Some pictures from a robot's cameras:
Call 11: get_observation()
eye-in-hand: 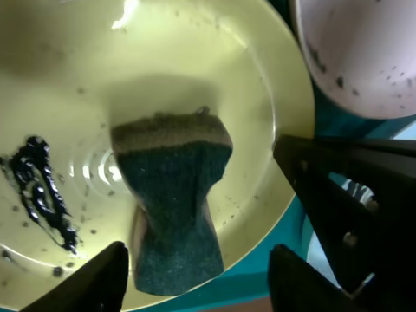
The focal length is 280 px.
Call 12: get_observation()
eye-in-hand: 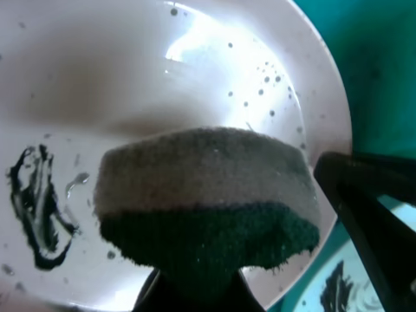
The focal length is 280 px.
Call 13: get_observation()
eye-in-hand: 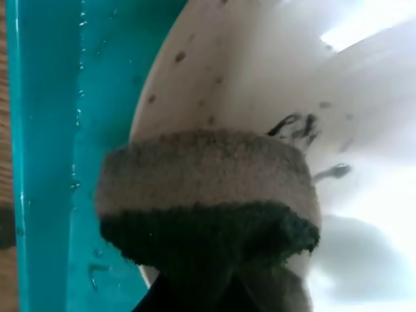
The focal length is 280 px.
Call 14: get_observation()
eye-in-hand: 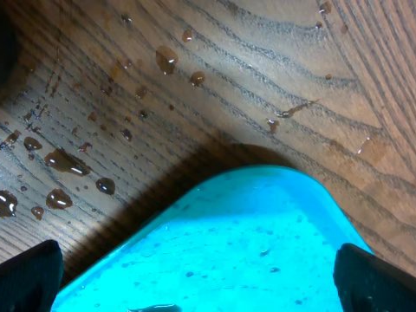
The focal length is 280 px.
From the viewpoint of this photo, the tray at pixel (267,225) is 15.5cm away.
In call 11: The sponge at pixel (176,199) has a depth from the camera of 12.3cm.
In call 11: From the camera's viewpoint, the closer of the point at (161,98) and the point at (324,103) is the point at (161,98).
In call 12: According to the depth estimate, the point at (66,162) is 11.9cm from the camera.
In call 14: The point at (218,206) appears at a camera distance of 14.5cm.
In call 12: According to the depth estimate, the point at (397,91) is 15.5cm from the camera.
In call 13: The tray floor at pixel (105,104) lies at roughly 9.8cm from the camera.
